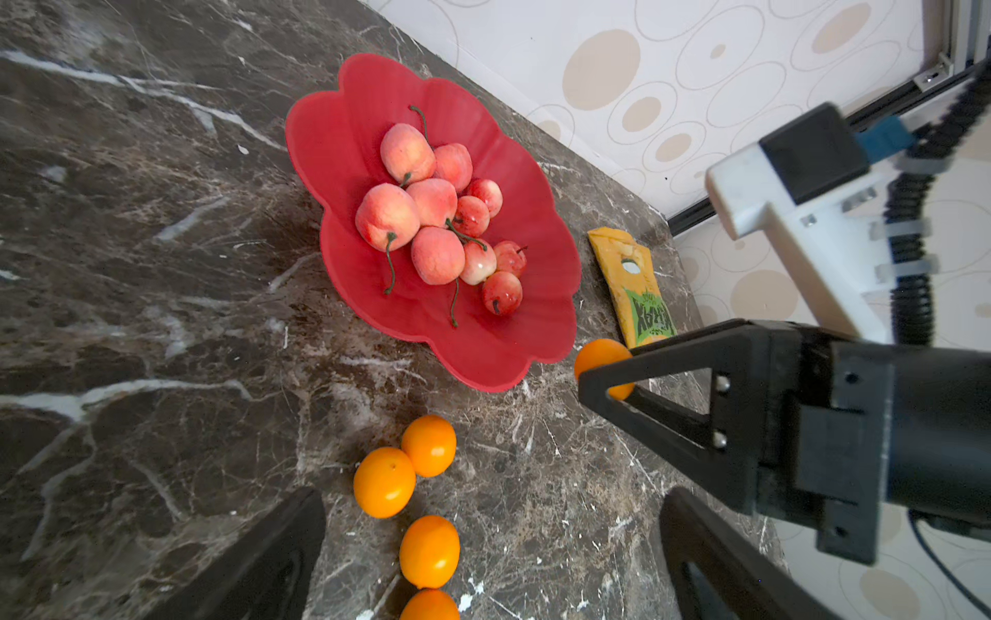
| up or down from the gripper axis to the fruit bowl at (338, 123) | up |
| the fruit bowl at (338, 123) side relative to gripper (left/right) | left |
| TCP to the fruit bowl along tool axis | 193 millimetres |
